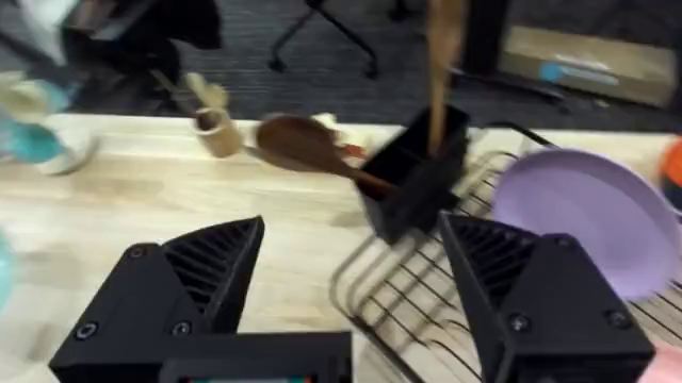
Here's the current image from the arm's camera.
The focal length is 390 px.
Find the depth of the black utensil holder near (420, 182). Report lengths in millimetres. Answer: Approx. 427 mm.
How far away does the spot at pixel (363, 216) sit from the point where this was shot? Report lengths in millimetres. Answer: Approx. 540 mm.
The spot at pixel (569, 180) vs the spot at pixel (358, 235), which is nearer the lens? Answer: The spot at pixel (569, 180).
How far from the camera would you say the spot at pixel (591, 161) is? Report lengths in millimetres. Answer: Approx. 361 mm.
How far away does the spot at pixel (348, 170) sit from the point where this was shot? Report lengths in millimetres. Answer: Approx. 403 mm.
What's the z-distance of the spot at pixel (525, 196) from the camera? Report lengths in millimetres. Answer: Approx. 442 mm.
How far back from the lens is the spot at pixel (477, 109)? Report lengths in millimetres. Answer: Approx. 1866 mm.
